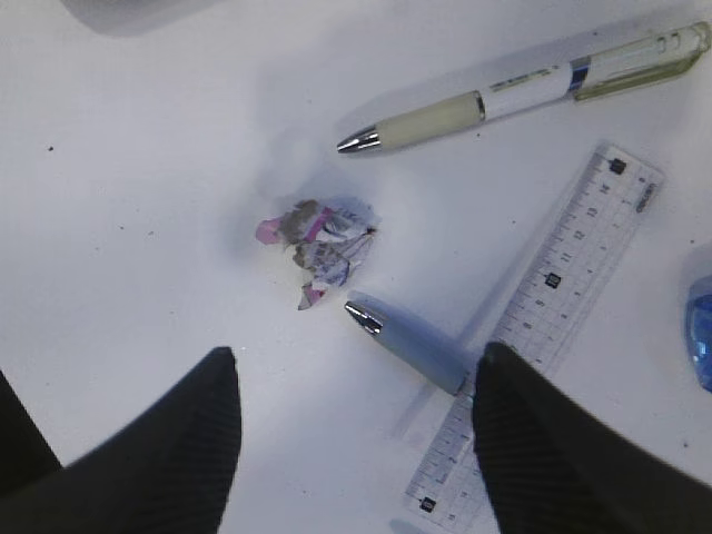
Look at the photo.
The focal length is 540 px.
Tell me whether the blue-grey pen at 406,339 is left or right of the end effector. right
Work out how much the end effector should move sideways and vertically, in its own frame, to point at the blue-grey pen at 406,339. right by 0.022 m, down by 0.049 m
